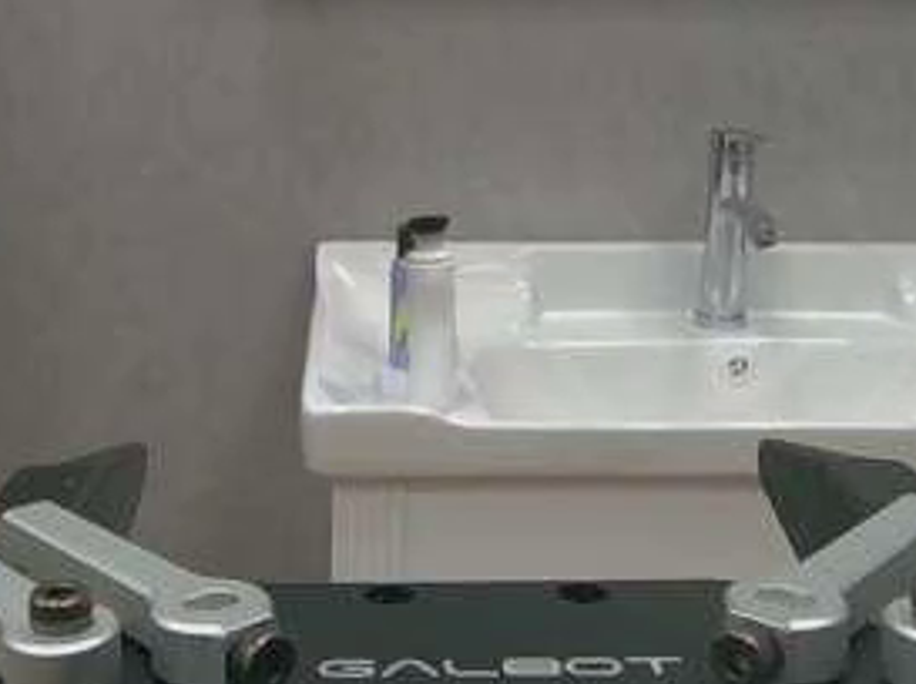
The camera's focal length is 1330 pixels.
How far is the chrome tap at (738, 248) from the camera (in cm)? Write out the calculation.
Actual size ≈ 19.0 cm
Opposite edges: (731, 325), (749, 132)
Apparent size = √((749 − 731)² + (325 − 132)²) = 194 px
Distance from the camera = focal length × actual size ÷ apparent size = 1330 × 19.0 ÷ 194 = 130.3 cm
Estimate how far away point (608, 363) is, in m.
1.22
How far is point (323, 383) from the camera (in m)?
0.92
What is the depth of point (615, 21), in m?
1.31
